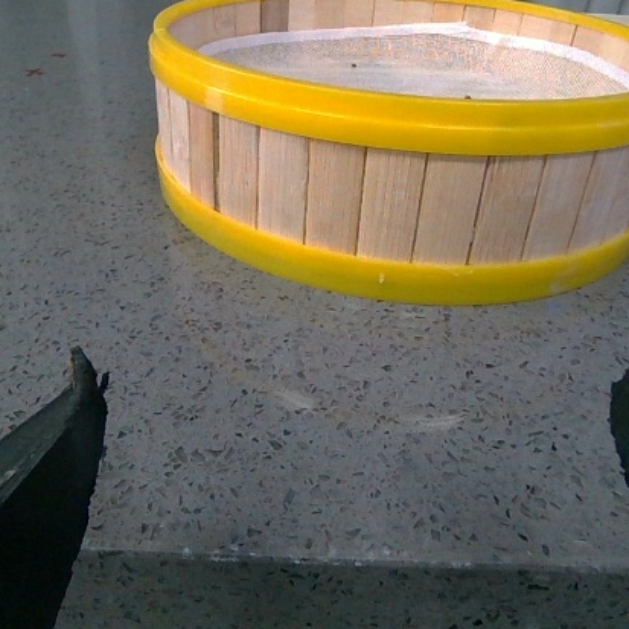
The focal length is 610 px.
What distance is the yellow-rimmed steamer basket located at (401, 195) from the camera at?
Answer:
It's about 7.1 inches away.
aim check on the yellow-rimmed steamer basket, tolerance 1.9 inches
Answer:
yes
